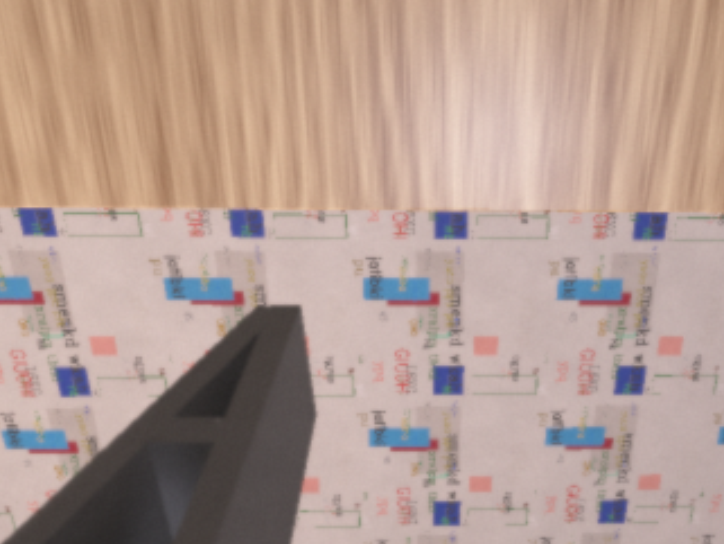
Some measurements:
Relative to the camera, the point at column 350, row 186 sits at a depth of 424 mm.
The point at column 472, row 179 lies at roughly 419 mm from the camera.
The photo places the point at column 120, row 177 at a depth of 430 mm.
